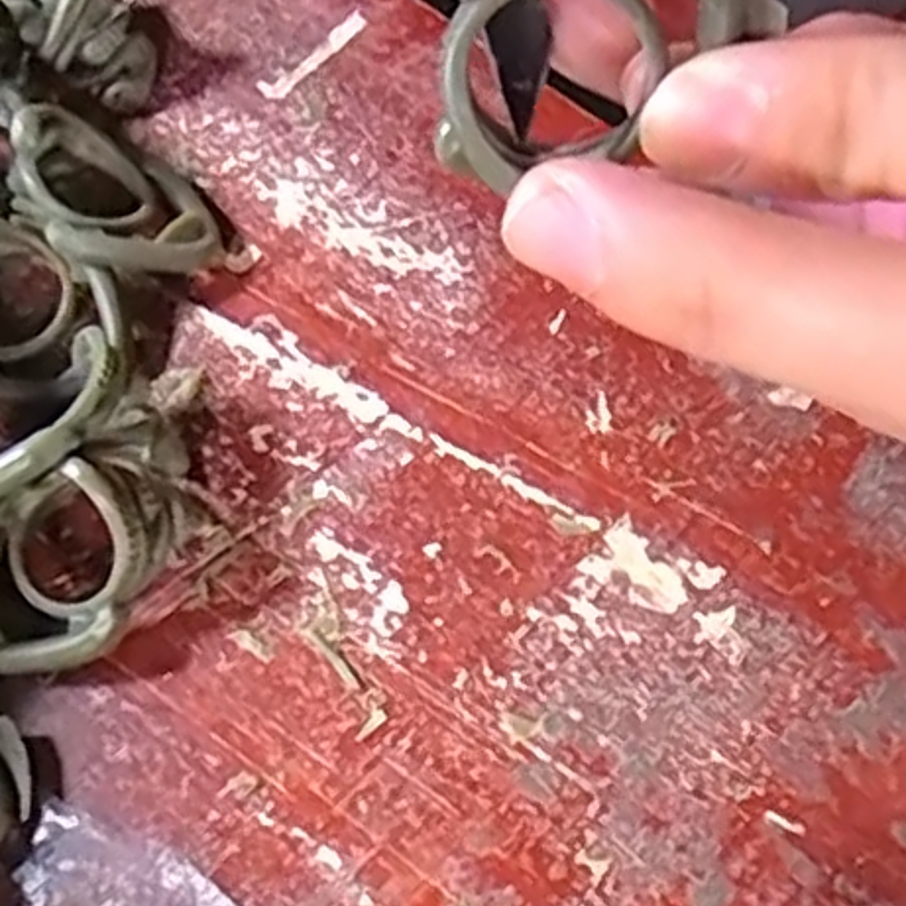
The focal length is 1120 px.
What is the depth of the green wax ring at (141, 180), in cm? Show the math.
Edge pixels: (10, 145), (224, 258)
Physical size ~ 4.3 cm
Apparent size = sqrt((224 - 10)**2 + (258 - 145)**2) = 242 px
Depth = focal length * physical size / apparent size = 1120 * 4.3 / 242 = 19.9 cm
